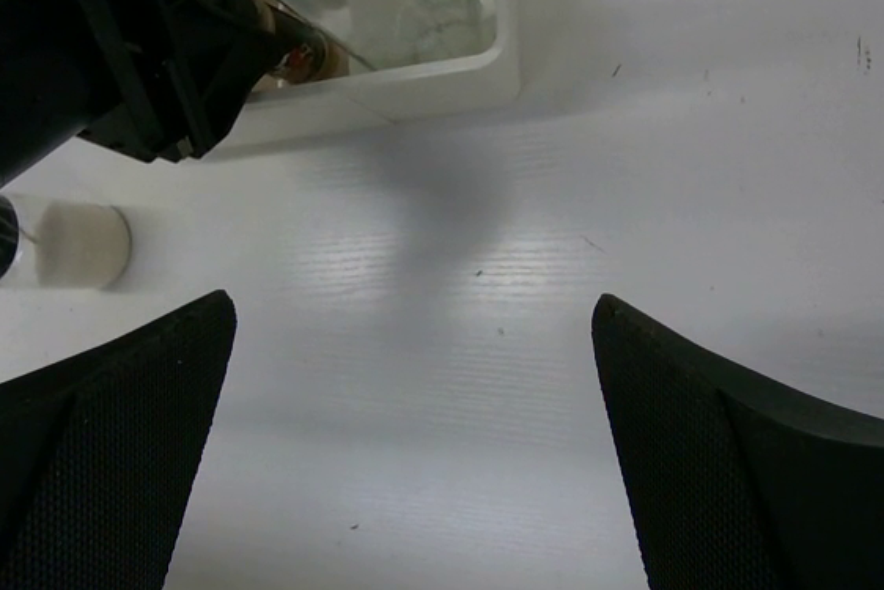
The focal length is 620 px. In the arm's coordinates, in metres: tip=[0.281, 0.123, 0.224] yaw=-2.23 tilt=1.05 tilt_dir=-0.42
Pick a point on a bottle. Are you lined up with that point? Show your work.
Bottle: pixel (18, 239)
Going straight down, the gripper lands at: (576, 305)
Offset right in the picture: about -0.326 m
Offset up in the picture: about 0.041 m
Picture right, in the arm's axes = (cos(yaw), sin(yaw)) = (cos(-2.23), sin(-2.23)) = (-0.612, -0.790)
Picture up, in the arm's axes = (-sin(yaw), cos(yaw)) = (0.790, -0.612)
Move = offset right * picture right + offset up * picture up = -0.326 * (-0.612, -0.790) + 0.041 * (0.790, -0.612) = (0.232, 0.232) m
Target = tip + move = (0.281, 0.123) + (0.232, 0.232) = (0.513, 0.355) m
Length of the move = sqrt(0.232^2 + 0.232^2) = 0.328 m
Lined up (within 0.02 m)? 0.328 >= 0.02, so no
